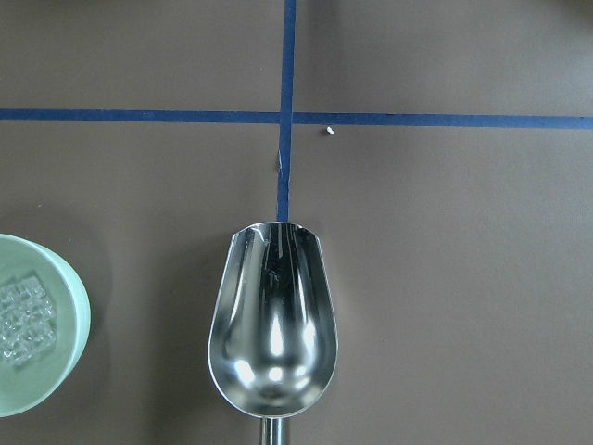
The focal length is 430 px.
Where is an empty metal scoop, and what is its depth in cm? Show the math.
Location: (273, 320)
Edges: (264, 417), (288, 223)
Apparent span = sqrt((288 - 264)**2 + (417 - 223)**2) = 195 px
Physical span ~ 14.8 cm
Distance = focal length * physical span / apparent span = 430 * 14.8 / 195 = 32.6 cm
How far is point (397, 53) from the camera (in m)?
0.364
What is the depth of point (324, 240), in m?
0.362
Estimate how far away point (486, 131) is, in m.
0.358
